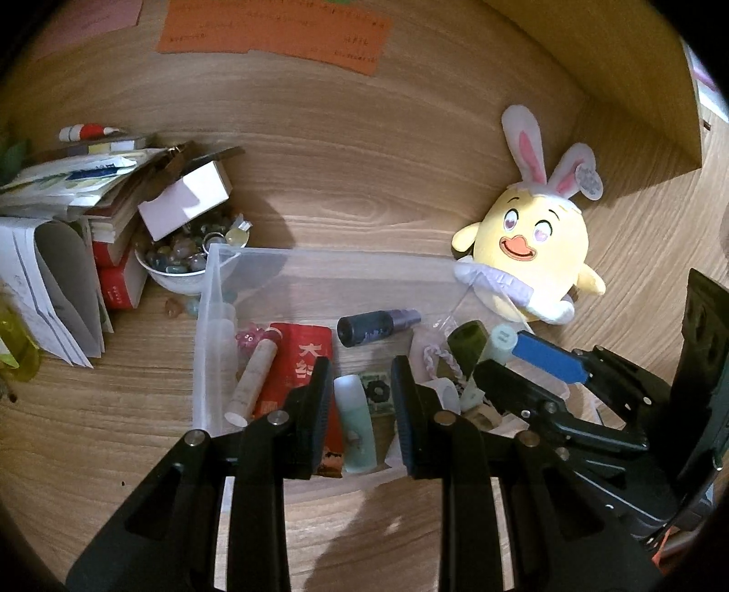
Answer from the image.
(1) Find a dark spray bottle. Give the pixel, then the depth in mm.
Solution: x=373, y=326, 236 mm
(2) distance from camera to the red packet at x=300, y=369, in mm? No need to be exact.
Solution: about 201 mm
